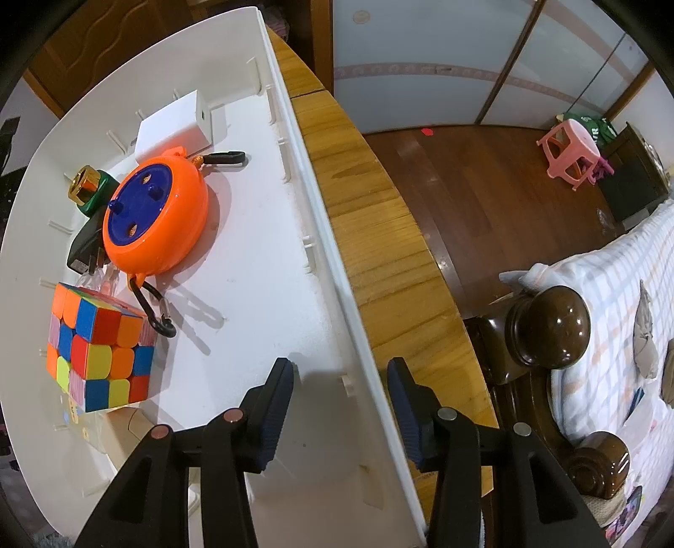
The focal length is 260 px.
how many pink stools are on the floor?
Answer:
One
How far off is pixel (177, 305) from whoever took this picture? Tell me briefly.
Answer:
13.1 centimetres, roughly.
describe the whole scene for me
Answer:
A white bin holding a colorful puzzle toy, an orange and blue item, a white box and some other small things sits on a wooden table. Black gripper fingers reach in from the bottom of the view. Behind it is a bedroom with a dark wood floor, sliding wardrobe doors and part of a bed on the right.
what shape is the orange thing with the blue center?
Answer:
Round, like a disc
Given the white bin at (320, 236) and pixel (418, 290), return the one closer to the camera. Tell me briefly.
Answer:
The white bin at (320, 236), it seems.
What depth would a depth sensor at the camera report for the white box at (172, 126)? Answer in a sentence.
Answer:
It's 12.1 centimetres away.
